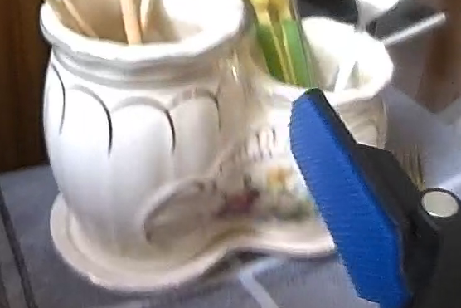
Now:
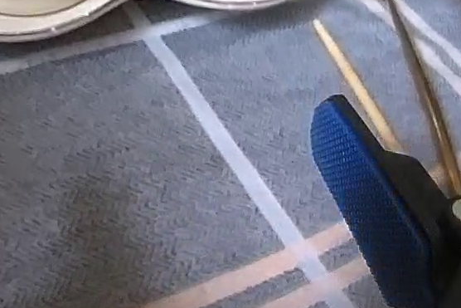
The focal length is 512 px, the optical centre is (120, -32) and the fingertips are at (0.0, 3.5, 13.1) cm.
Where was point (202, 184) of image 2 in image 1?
out of view
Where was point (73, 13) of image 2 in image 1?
[190, 270]
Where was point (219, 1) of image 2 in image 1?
[300, 250]
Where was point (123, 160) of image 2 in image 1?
out of view
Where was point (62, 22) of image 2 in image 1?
[183, 278]
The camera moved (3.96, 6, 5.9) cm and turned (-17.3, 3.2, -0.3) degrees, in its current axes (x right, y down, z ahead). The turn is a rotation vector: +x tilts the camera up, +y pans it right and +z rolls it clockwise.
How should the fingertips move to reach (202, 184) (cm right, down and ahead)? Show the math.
Same point in image 1: out of view, so can't triangulate
Depth ≈ 16.4 cm
Right of the camera ≈ 2.8 cm
Down from the camera ≈ 7.4 cm
Offset = (right, down, depth) − fingertips = (2.8, 7.4, 16.4) − (0.0, 3.5, 13.1) = (2.8, 3.9, 3.3) cm
Between the fingers? no
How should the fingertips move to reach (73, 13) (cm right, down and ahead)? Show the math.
Same point in image 1: (190, 270)
Lens distortion: too large to triangulate
Depth ≈ 20.1 cm
Right of the camera = (x − centre x) × depth / focal length = (73 − 120) × 20.1 / 512 = -1.8 cm
Down from the camera = (y − centre y) × depth / focal length = (13 − (-32)) × 20.1 / 512 = 1.8 cm
Offset = (right, down, depth) − fingertips = (-1.8, 1.8, 20.1) − (0.0, 3.5, 13.1) = (-1.8, -1.7, 7.0) cm
Between the fingers? no
